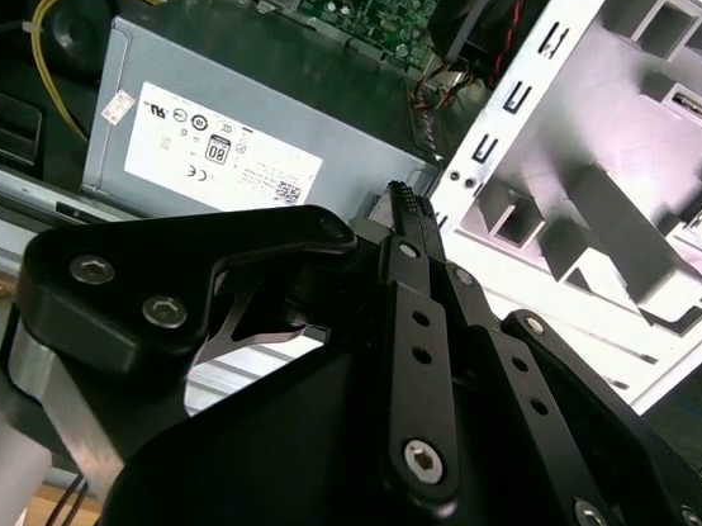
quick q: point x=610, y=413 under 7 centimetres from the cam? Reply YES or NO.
NO
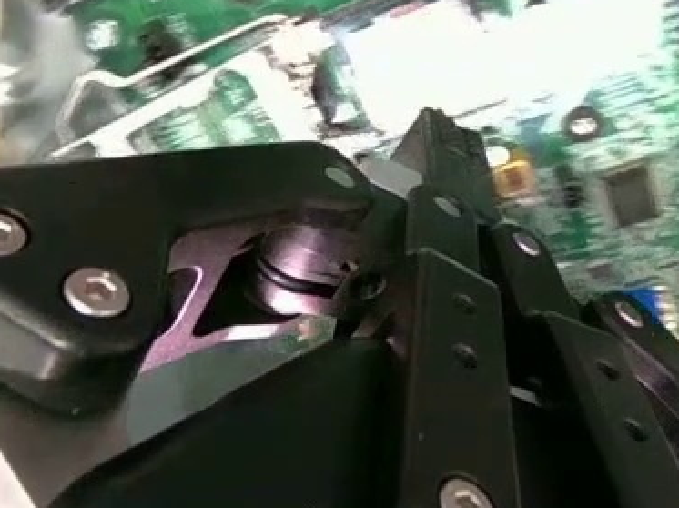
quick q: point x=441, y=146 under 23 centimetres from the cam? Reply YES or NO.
YES
